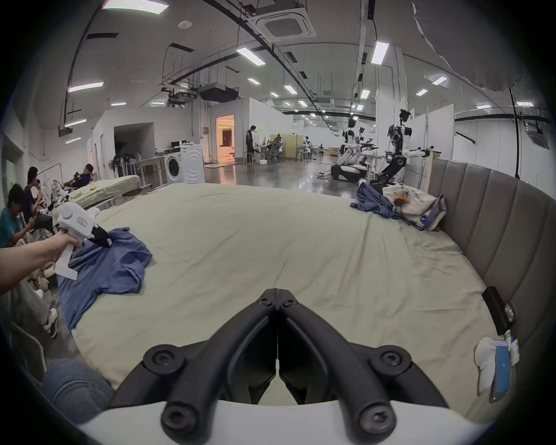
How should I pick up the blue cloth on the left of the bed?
Pinch a raised fold of the fabric and lift it gently, avoiding the sheet underneath.
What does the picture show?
A fisheye view over a bed with a pale green sheet in a large, bright indoor workspace, with black gripper jaws in front, blue fabric on the bed, and people and robotic equipment in the background.
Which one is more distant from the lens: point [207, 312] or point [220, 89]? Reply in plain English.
That would be point [220, 89].
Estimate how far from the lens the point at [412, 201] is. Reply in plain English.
64 centimeters.
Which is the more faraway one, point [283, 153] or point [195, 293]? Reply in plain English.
Point [283, 153], it's more distant.
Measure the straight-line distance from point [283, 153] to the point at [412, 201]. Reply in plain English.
They're about 680 centimeters apart.
